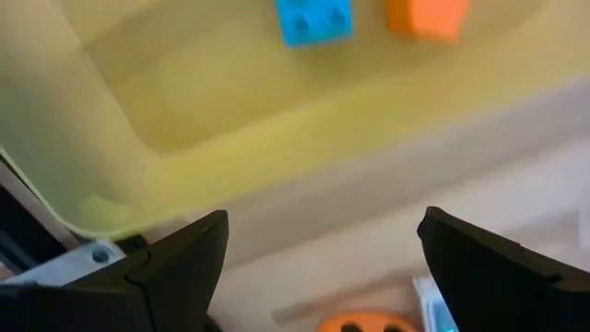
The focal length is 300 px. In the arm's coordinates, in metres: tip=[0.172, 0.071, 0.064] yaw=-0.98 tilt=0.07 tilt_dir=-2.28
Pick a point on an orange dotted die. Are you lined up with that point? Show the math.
Orange dotted die: at (422, 18)
Where the gripper would land: (312, 147)
Error right in the image ≈ 0.043 m
Error up in the image ≈ 0.068 m
Image right, in the arm's axes = (cos(yaw), sin(yaw)) = (cos(-0.98), sin(-0.98)) = (0.557, -0.830)
Image up, in the arm's axes = (-sin(yaw), cos(yaw)) = (0.830, 0.557)
Move = error right × image right + error up × image up = 0.043 × (0.557, -0.830) + 0.068 × (0.830, 0.557) = (0.080, 0.002) m
Goal = tip + move = (0.172, 0.071) + (0.080, 0.002) = (0.252, 0.073) m
Distance to move = √(0.080² + 0.002²) = 0.080 m
Lined up (within 0.02 m)? 0.080 ≥ 0.02, so no
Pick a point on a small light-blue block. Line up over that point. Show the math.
Small light-blue block: at (316, 19)
Where the gripper would land: (312, 147)
Error right in the image ≈ -0.001 m
Error up in the image ≈ 0.069 m
Image right, in the arm's axes = (cos(yaw), sin(yaw)) = (cos(-0.98), sin(-0.98)) = (0.557, -0.830)
Image up, in the arm's axes = (-sin(yaw), cos(yaw)) = (0.830, 0.557)
Move = error right × image right + error up × image up = -0.001 × (0.557, -0.830) + 0.069 × (0.830, 0.557) = (0.057, 0.039) m
Goal = tip + move = (0.172, 0.071) + (0.057, 0.039) = (0.229, 0.110) m
Distance to move = √(0.057² + 0.039²) = 0.069 m
Lined up already (within 0.02 m)? 0.069 ≥ 0.02, so no
